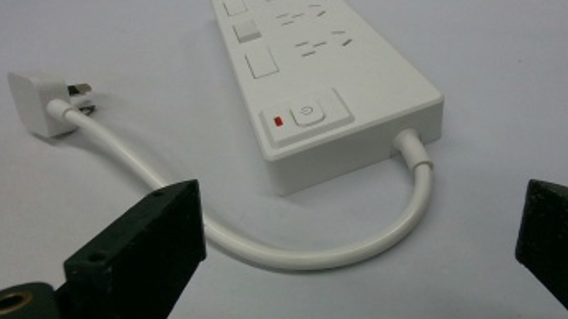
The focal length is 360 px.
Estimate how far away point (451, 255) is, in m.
0.136
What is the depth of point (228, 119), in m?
0.211
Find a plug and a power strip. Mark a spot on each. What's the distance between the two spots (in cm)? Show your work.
Plug: pixel (38, 87), depth ≈ 19.8 cm
Power strip: pixel (336, 92), depth ≈ 17.3 cm
Gap across the image ≈ 16.6 cm
Depth gap = 19.8 - 17.3 = 2.5 cm
Total distance = sqrt(gap across the image^2 + depth gap^2) = sqrt(16.6^2 + 2.5^2) = 16.8 cm
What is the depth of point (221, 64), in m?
0.254
